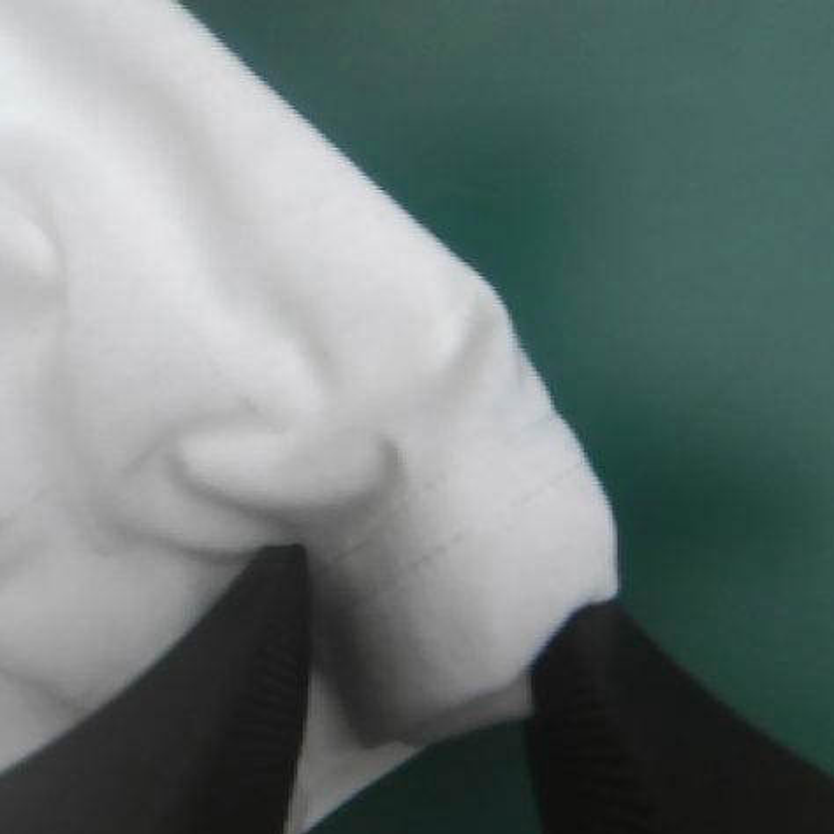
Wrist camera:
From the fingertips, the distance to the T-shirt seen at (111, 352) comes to 5.5 cm.
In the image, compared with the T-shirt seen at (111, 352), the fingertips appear lower.
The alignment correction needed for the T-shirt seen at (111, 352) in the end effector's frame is 4.1 cm left and 3.6 cm up.
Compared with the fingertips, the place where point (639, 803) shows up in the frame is lower.
